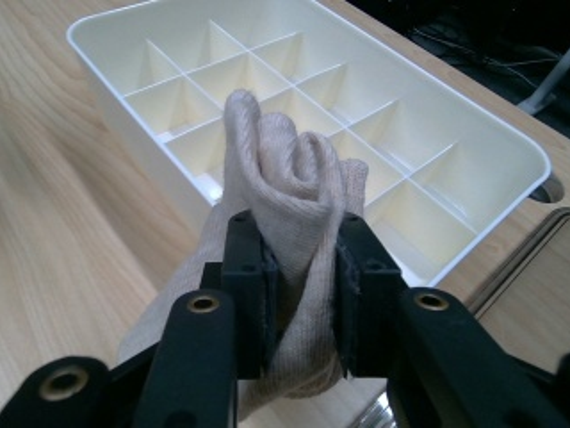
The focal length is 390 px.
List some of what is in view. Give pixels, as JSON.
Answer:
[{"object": "grid", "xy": [275, 72]}]

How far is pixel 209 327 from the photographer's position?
6.0cm

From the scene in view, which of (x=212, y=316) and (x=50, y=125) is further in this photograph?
(x=50, y=125)

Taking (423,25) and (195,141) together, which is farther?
(423,25)

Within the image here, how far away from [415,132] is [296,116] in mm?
96

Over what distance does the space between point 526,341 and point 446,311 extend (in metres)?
0.242

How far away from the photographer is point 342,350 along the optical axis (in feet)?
0.266

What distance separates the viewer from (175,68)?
30.0cm

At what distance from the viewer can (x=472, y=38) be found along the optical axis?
6.770 ft

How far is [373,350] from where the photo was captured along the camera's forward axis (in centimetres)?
7.6

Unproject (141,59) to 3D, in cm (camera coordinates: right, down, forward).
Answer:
(-12.2, -13.1, 32.1)

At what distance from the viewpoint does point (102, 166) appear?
293mm

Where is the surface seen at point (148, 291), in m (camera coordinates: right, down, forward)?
(-0.087, 0.049, 0.240)

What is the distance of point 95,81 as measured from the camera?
0.252 m

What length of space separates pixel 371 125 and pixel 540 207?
160mm

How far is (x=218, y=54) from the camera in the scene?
14.11 inches

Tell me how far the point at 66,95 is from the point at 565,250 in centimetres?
43.1

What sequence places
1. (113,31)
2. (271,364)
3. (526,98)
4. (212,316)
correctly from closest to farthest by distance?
(212,316) → (271,364) → (113,31) → (526,98)
